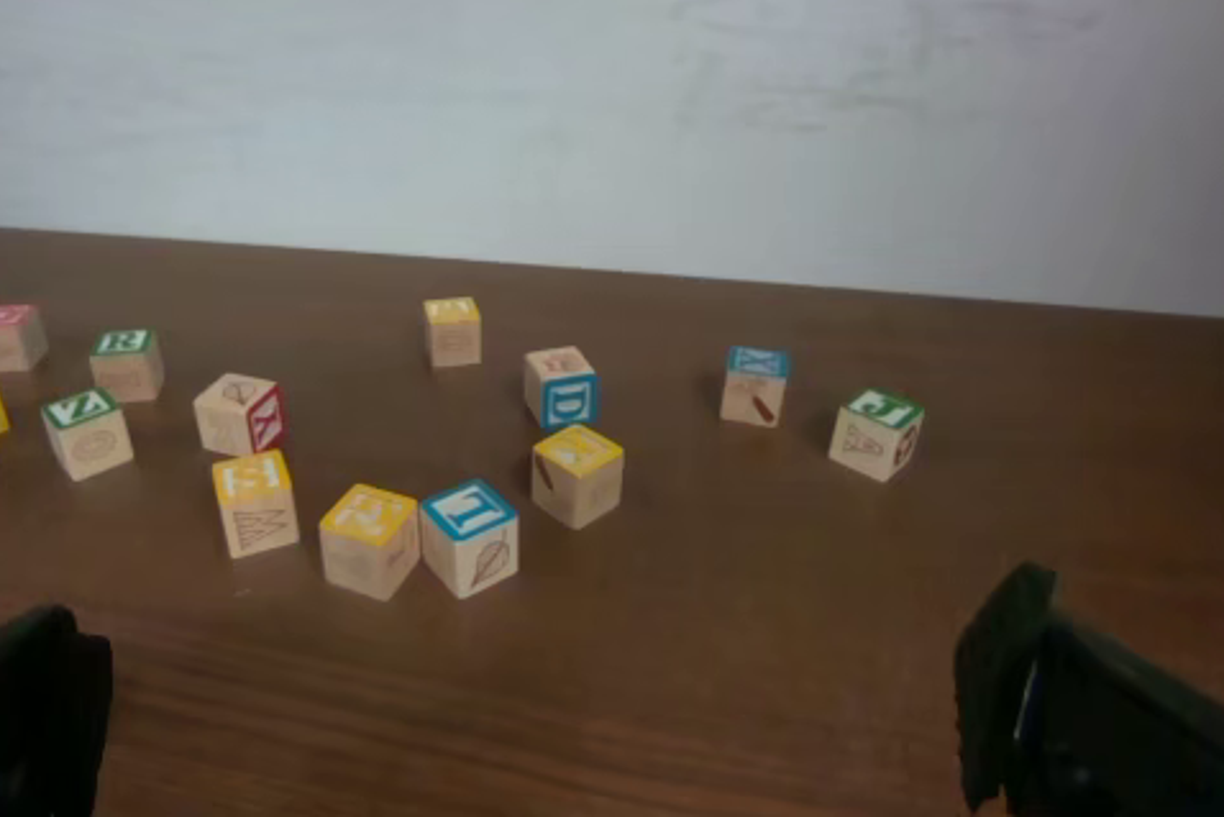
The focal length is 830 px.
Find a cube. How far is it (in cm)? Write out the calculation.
Position in the image: (467, 518)
Endpoints: (452, 491), (489, 584)
Apparent size = sqrt((489 - 452)**2 + (584 - 491)**2) = 100 px
Real size ~ 4.0 cm
Depth = focal length * real size / apparent size = 830 * 4.0 / 100 = 33.2 cm
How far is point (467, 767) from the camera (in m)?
0.272
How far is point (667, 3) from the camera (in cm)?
53.9
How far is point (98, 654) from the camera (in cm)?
9.3
